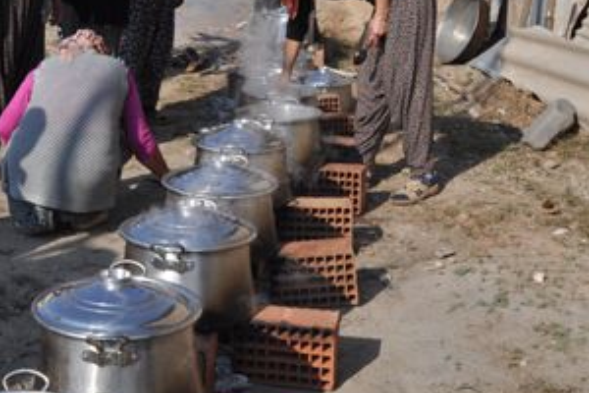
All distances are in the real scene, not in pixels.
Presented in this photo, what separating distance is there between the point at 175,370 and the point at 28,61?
134 inches

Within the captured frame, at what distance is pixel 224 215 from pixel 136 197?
200cm

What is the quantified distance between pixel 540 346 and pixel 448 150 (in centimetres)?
306

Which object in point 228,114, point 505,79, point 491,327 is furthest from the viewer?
point 505,79

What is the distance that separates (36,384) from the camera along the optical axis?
2910mm

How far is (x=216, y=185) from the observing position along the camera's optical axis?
4041 mm

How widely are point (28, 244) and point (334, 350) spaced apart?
185 centimetres

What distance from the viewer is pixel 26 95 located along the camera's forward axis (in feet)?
15.7

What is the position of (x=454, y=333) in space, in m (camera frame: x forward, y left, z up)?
(4.19, -0.63, -0.54)

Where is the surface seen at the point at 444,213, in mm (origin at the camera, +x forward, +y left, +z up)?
(5700, -805, -87)

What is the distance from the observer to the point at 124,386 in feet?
8.76

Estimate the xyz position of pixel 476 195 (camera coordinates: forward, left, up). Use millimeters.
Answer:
(6031, -1028, 9)

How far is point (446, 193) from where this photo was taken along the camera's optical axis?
6.05 meters

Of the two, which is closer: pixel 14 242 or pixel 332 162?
pixel 14 242

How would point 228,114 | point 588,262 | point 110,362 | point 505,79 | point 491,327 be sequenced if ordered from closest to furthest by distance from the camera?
point 110,362 < point 491,327 < point 588,262 < point 228,114 < point 505,79

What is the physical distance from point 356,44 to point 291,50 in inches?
190

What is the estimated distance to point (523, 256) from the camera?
201 inches

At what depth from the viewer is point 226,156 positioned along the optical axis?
435 cm

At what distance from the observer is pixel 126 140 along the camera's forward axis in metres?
5.07

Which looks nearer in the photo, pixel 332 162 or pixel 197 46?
pixel 332 162

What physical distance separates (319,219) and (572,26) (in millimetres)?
4399

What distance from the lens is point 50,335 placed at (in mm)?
2670
